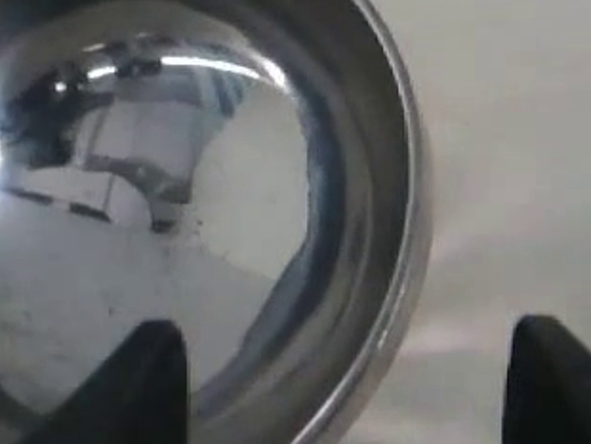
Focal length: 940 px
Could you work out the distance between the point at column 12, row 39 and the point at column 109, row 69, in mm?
22 mm
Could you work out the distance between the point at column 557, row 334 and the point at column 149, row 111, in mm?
132 mm
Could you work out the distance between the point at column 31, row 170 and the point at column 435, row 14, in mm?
111 mm
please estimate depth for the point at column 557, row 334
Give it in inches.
4.4 in
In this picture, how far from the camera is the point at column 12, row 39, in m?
0.212 m
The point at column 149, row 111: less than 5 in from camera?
no
